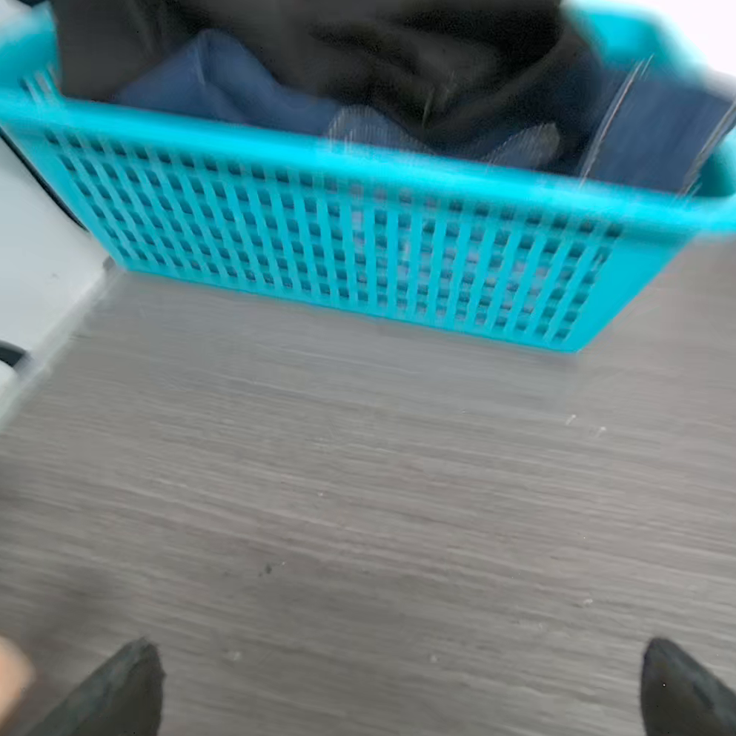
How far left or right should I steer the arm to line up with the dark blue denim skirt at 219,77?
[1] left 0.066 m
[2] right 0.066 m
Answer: [1]
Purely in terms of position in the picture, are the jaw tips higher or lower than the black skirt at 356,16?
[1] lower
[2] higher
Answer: [1]
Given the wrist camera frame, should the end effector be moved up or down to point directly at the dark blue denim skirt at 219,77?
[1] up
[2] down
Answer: [1]
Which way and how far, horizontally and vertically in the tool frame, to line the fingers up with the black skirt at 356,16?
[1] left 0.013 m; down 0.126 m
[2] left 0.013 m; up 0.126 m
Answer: [2]
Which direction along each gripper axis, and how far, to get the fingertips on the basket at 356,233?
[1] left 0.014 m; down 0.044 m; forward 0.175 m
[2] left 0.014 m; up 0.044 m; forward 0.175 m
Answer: [2]
